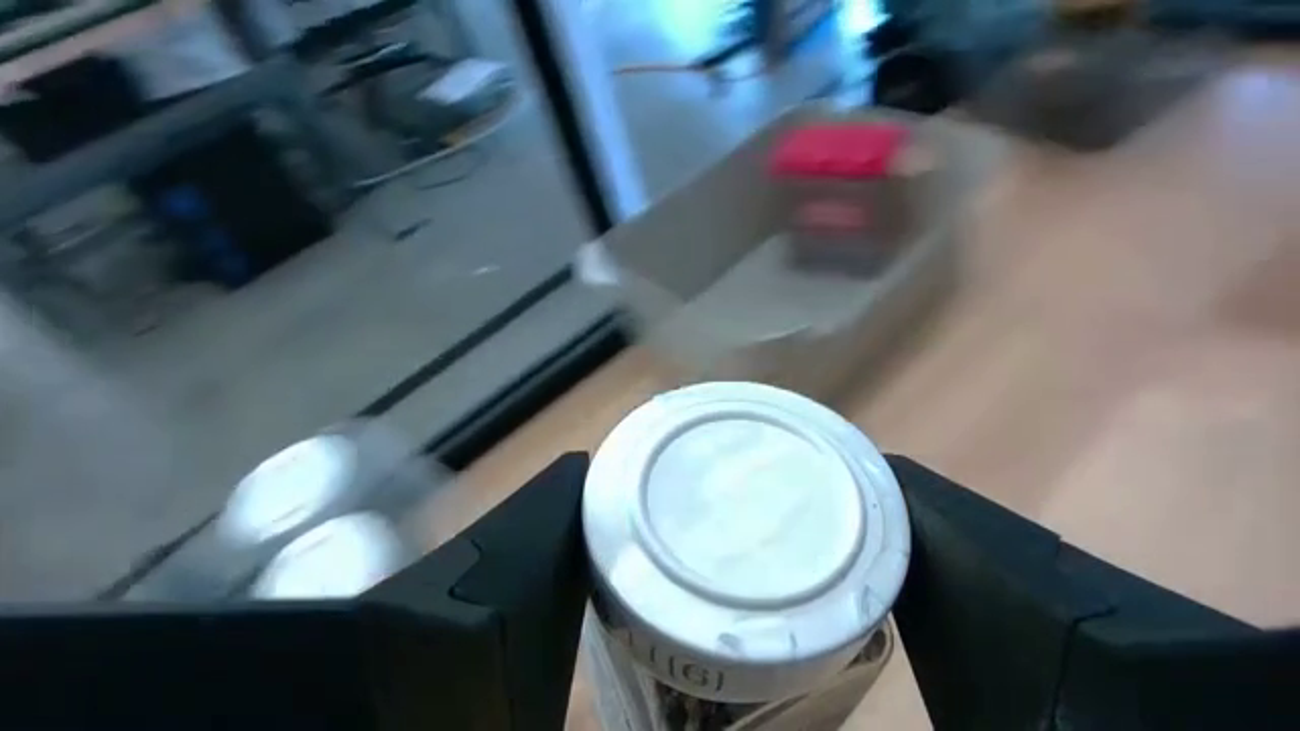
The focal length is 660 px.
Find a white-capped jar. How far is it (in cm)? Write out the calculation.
Position in the image: (746, 528)
Edge pixels: (588, 543), (908, 543)
Apparent size = 908 - 588 = 320 px
Real size ≈ 4.1 cm
Depth = focal length * real size / apparent size = 660 * 4.1 / 320 = 8.5 cm
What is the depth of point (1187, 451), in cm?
29.5
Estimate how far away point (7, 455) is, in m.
1.987
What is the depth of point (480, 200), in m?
2.363
